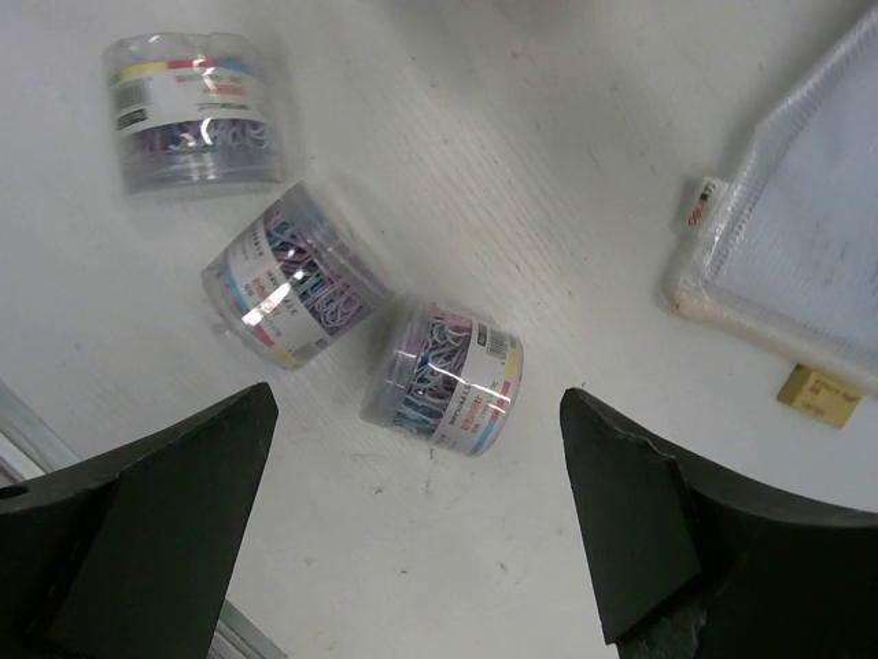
| lateral correction for the small yellow block at (819, 394) | Right. |
| the small yellow block at (819, 394) depth from viewpoint | 11 inches. |
| fingertip distance (the outer tub at (196, 110)) | 5 inches. |
